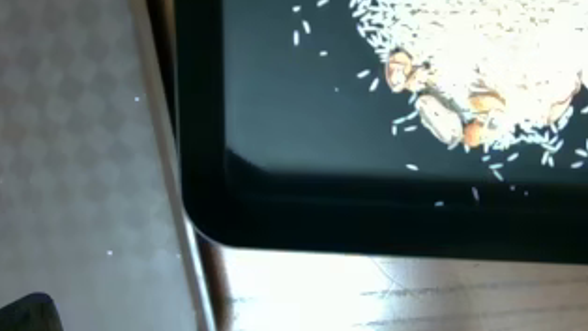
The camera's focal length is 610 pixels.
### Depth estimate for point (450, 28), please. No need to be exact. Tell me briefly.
The depth of point (450, 28) is 11 inches.

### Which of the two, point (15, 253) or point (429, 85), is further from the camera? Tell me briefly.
Seen from the camera, of point (15, 253) and point (429, 85) the further one is point (15, 253).

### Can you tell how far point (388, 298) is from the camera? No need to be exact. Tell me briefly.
The distance from the camera to point (388, 298) is 13 inches.

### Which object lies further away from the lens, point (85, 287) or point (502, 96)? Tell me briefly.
Of point (85, 287) and point (502, 96), the one farther from the camera is point (85, 287).

